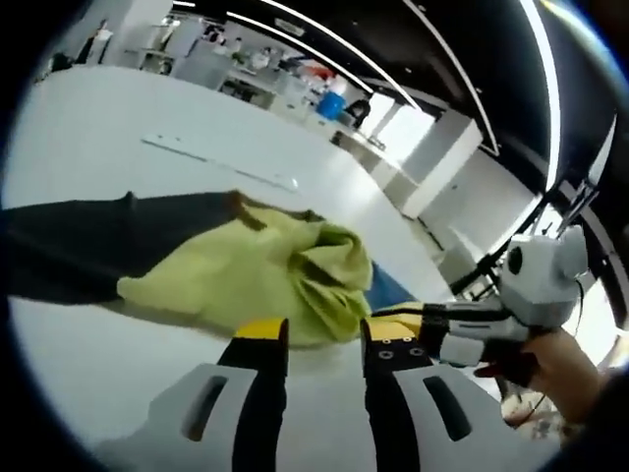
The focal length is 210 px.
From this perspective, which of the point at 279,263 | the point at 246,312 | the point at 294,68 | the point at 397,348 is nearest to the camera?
the point at 397,348

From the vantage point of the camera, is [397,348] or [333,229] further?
[333,229]

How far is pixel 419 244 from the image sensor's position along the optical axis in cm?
58.8

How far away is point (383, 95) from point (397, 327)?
6.81 meters

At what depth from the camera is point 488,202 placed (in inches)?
135.74

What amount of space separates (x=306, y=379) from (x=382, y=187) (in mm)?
3294

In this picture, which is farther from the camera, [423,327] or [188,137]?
[188,137]

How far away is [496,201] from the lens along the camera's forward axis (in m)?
3.31

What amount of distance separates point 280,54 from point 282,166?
618.7 cm

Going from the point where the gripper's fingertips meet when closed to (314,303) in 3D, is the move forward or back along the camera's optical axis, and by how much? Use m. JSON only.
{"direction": "forward", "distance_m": 0.030}

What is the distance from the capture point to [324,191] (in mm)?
443

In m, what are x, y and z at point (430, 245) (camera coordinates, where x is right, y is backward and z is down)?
(2.210, -3.880, 0.278)

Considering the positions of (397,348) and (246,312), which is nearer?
(397,348)

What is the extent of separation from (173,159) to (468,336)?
0.38 meters

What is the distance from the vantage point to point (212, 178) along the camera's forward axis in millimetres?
253

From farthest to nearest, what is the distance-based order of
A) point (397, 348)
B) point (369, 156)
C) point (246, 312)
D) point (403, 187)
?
point (403, 187)
point (369, 156)
point (246, 312)
point (397, 348)

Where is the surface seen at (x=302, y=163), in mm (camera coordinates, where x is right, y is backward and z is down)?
(-51, -488, -165)

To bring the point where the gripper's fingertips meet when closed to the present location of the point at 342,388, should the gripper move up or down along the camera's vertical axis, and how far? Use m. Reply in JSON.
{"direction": "down", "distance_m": 0.088}

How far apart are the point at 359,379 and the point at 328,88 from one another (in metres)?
6.50

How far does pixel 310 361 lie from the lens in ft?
0.50

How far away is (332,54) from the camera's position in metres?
4.52

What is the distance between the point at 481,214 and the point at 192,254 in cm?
491.9

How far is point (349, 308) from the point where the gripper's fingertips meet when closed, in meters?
0.05

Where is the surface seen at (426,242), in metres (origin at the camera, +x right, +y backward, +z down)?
(2.029, -3.770, 0.209)

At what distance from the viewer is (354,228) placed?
1.296 ft

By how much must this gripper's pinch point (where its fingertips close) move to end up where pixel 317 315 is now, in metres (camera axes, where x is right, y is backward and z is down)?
(-0.002, -0.034, 0.016)

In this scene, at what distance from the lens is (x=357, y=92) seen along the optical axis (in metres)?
5.35
